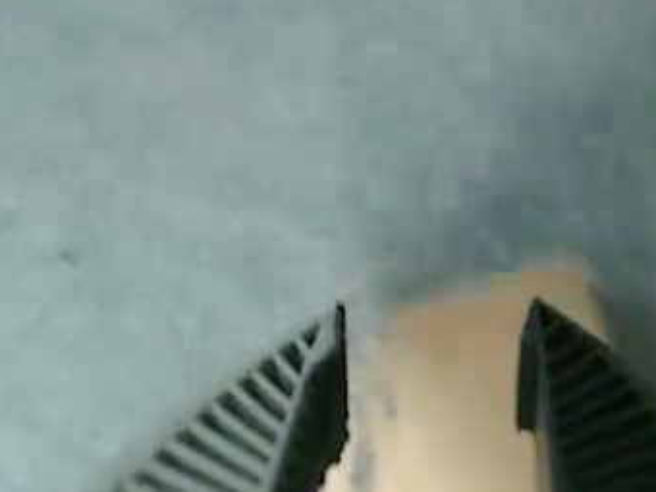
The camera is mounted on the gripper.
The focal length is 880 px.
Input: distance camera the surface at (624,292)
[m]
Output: 0.18
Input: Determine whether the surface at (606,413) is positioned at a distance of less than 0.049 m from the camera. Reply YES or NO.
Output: NO.
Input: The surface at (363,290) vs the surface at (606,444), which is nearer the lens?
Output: surface at (606,444)
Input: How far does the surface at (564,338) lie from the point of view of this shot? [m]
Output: 0.12
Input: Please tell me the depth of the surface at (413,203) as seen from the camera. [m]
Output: 0.19
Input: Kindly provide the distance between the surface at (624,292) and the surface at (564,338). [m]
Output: 0.07
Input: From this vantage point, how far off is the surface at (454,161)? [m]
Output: 0.19
